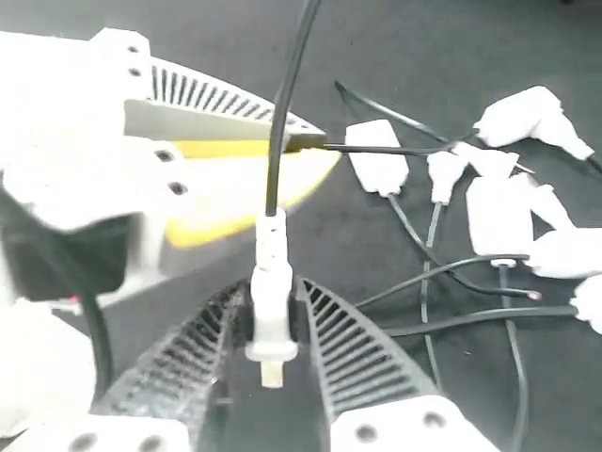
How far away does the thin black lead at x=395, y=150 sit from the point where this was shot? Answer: 11.3 inches
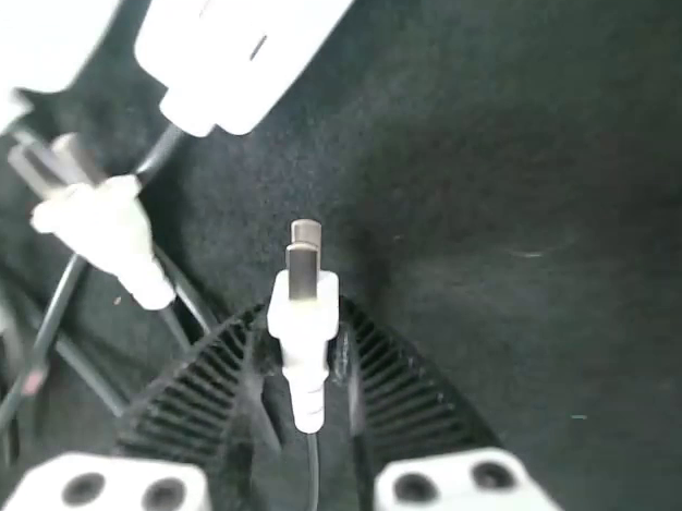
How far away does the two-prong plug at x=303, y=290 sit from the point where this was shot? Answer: 4.4 inches
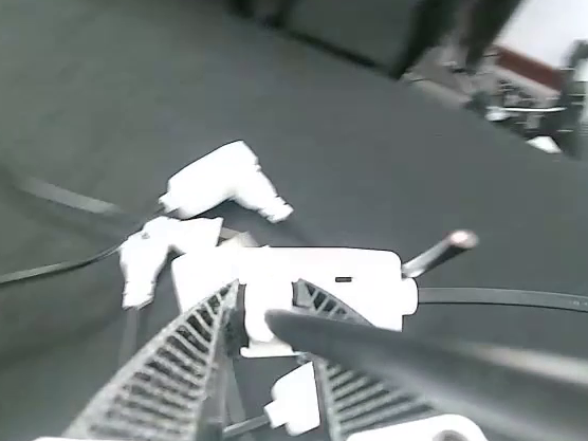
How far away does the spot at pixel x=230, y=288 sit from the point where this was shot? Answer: 4.9 inches
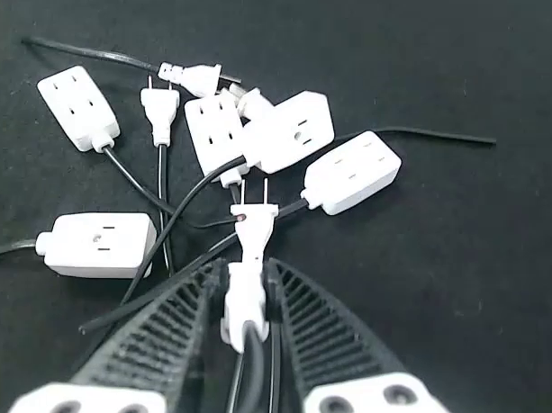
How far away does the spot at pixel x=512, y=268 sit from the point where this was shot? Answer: 8.6 inches
